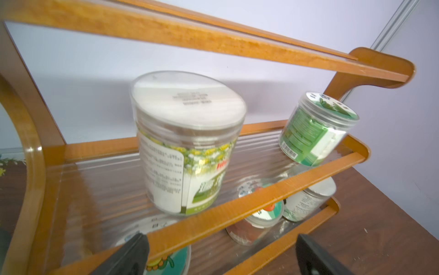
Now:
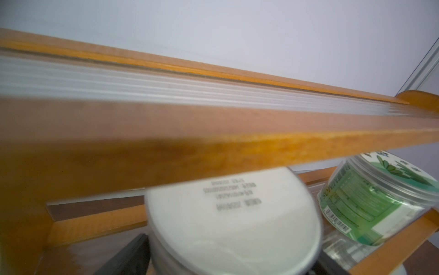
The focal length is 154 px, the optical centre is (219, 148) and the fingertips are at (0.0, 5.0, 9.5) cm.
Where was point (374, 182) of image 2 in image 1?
[312, 115]
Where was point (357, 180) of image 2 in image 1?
[303, 116]
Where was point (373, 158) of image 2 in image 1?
[315, 99]
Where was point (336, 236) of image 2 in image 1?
[291, 165]
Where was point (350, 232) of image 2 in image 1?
[297, 157]
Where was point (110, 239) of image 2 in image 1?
[113, 156]
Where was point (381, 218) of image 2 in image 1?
[315, 143]
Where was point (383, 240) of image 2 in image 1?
[319, 162]
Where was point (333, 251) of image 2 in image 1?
[286, 172]
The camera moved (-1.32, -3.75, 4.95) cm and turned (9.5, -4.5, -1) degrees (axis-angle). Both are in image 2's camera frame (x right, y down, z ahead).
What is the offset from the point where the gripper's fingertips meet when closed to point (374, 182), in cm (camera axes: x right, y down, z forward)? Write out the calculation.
Match in image 1: (312, 115)
Lens distortion: small
Without the rotation = (312, 115) rotated by (-9.5, 4.5, 1) degrees = (328, 142)
Shift in x = 328 - 374 = -46 px
Pixels from centre = 328 - 219 = 109 px
Depth = (focal length * move right - pixels from centre * move ahead) / shift = (154 * (-1.32) - 109 * 4.95) / (-46) = (-203.28 - 539.55) / (-46) = -742.83 / (-46) = 16.1 cm
Right of the camera ≈ 16.2 cm
Down from the camera ≈ 3.2 cm
From the fingertips = (right, down, depth) - fingertips = (16.2, 3.2, 16.1) - (0.0, 5.0, 9.5) = (16.2, -1.8, 6.6) cm
Between the fingers? no
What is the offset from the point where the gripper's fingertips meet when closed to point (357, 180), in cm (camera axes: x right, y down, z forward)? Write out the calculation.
Match in image 1: (303, 116)
Lens distortion: small
Without the rotation = (303, 116) rotated by (-9.5, 4.5, 1) degrees = (318, 143)
Shift in x = 318 - 357 = -39 px
Pixels from centre = 318 - 219 = 99 px
Depth = (focal length * move right - pixels from centre * move ahead) / shift = (154 * (-1.32) - 99 * 4.95) / (-39) = (-203.28 - 490.05) / (-39) = -693.33 / (-39) = 17.8 cm
Right of the camera ≈ 16.0 cm
Down from the camera ≈ 3.4 cm
From the fingertips = (right, down, depth) - fingertips = (16.0, 3.4, 17.8) - (0.0, 5.0, 9.5) = (16.0, -1.6, 8.3) cm
Between the fingers? no
